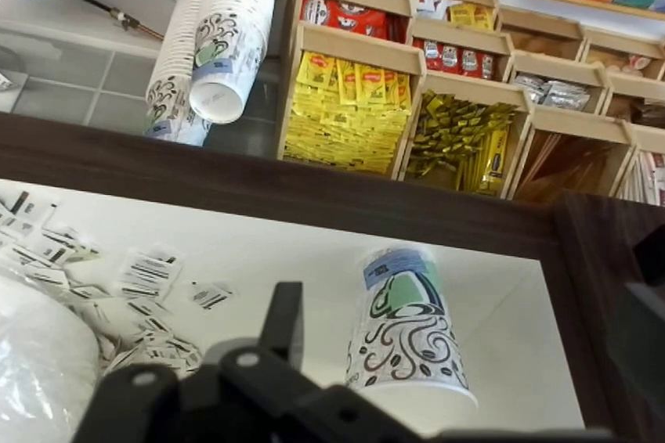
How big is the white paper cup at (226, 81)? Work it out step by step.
Real span ≈ 12.9 cm
Edges: (221, 124), (234, 14)
Apparent span = √((234 − 221)² + (124 − 14)²) = 111 px
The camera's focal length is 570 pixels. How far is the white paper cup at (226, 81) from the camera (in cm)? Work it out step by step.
Depth = focal length × real span / apparent span = 570 × 12.9 / 111 = 66.2 cm
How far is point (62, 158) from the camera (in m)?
0.370
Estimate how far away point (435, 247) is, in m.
0.414
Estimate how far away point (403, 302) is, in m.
0.371
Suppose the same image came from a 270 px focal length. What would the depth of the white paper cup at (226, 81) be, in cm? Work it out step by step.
Depth = focal length × real span / apparent span = 270 × 12.9 / 111 = 31.4 cm
